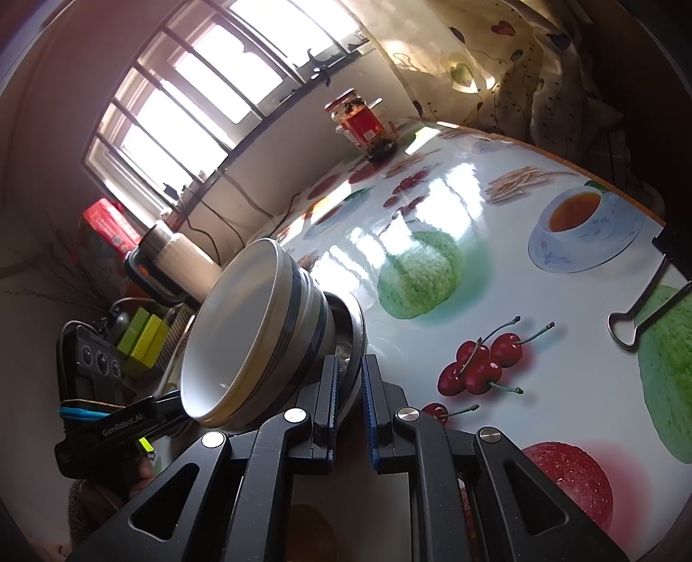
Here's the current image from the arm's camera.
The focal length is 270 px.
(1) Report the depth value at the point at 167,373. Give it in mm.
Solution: ~548mm
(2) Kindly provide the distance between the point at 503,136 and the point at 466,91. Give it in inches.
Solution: ~9.7in
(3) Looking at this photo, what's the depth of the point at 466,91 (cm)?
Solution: ~35.5cm
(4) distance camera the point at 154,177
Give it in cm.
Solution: ~65.7cm
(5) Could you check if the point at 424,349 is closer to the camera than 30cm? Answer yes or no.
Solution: yes
